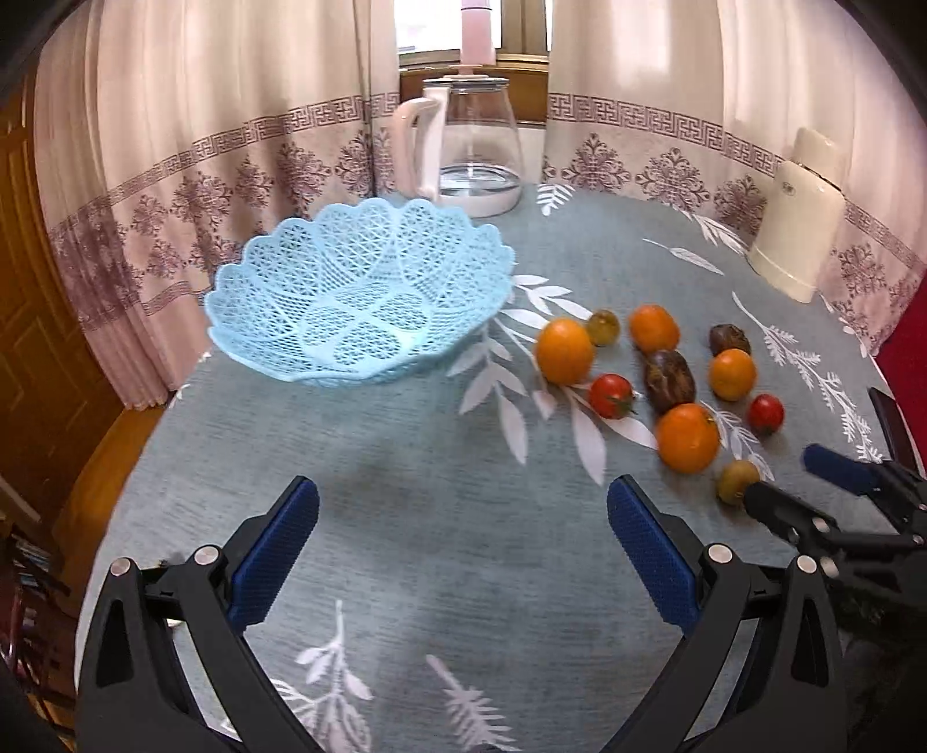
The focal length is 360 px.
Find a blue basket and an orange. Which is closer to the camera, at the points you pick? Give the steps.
Blue basket: at (368, 291), depth: about 28.4 cm
Orange: at (565, 351), depth: about 20.5 cm
Depths: 20.5 < 28.4
Closer to the camera: orange
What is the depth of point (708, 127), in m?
0.379
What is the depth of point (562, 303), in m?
0.282
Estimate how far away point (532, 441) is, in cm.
19.3
